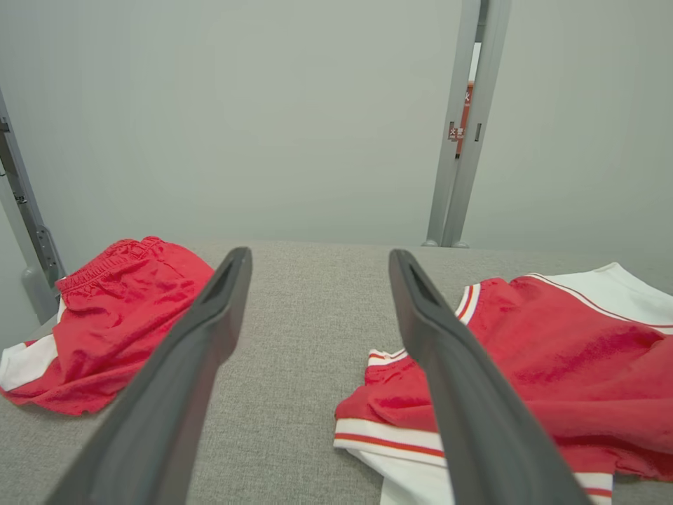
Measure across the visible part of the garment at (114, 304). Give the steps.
Actual size: about 19.3 cm
Edge pixels: (36, 403), (164, 242)
Size in the image = sqrt((164 - 36)^2 + (403 - 242)^2) = 206 px
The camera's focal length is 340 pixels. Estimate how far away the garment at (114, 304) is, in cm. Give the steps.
Distance = focal length * actual size / size in the image = 340 * 19.3 / 206 = 31.9 cm
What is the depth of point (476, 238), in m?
0.753
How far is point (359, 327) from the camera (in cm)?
31.3
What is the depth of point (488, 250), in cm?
46.1
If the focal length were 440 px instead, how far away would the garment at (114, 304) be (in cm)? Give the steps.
Distance = focal length * actual size / size in the image = 440 * 19.3 / 206 = 41.2 cm
